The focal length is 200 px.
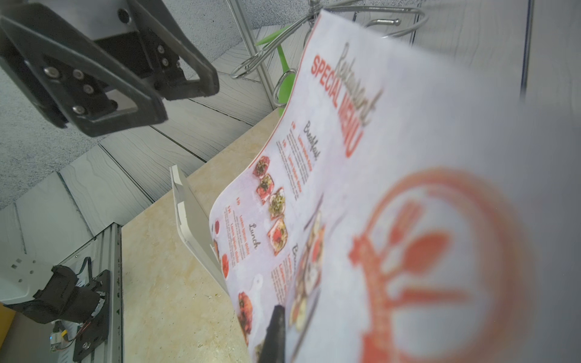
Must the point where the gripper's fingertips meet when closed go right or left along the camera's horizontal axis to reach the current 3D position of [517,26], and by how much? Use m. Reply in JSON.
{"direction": "right", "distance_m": 0.277}

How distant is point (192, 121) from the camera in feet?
2.304

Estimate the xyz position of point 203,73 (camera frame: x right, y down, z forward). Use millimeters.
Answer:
(-55, -74, 135)

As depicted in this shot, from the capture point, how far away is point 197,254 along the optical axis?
0.252 metres

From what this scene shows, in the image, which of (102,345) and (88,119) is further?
(102,345)

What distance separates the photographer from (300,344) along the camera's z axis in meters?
0.067

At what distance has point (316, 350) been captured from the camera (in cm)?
6.4

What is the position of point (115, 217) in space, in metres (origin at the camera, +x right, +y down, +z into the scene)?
(-0.581, 0.076, 0.688)

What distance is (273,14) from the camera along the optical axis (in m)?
0.567

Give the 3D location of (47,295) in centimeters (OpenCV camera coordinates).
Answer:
(-47.2, 18.6, 39.8)

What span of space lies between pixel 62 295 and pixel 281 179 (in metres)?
0.581

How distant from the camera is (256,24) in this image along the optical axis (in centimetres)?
64.8

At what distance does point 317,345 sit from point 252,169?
0.119 m

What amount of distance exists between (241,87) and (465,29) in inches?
25.17

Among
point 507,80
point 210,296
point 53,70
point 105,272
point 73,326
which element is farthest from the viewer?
point 105,272

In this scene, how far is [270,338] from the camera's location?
6.9 centimetres

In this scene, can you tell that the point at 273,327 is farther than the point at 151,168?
No

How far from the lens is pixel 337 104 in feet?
0.251

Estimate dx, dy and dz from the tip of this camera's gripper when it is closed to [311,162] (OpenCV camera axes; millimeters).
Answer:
(12, -64, 5)

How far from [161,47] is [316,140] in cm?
13.8

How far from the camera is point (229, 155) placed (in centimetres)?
71.8

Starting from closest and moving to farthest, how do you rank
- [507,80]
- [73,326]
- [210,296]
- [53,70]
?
[53,70]
[507,80]
[210,296]
[73,326]

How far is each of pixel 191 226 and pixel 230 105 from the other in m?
0.616

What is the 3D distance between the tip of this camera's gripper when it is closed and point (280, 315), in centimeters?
1.6

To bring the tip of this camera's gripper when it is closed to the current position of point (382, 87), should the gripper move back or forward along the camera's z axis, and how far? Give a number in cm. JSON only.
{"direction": "back", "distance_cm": 3.9}

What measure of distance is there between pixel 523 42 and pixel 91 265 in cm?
93.5

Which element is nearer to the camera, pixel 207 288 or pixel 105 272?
pixel 207 288
